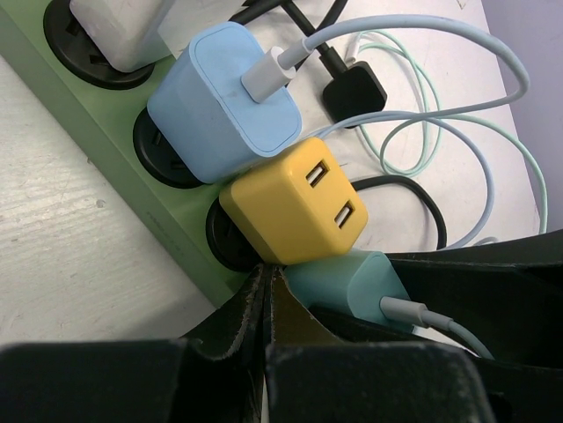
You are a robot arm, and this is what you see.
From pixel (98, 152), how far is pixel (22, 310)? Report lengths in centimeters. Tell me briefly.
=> I get 6.2cm.
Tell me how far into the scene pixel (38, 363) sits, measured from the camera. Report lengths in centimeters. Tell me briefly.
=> Approximately 3.2cm.
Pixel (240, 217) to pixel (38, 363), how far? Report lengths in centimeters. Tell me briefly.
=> The distance is about 9.9cm.
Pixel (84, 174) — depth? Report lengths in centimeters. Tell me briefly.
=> Approximately 13.8cm.
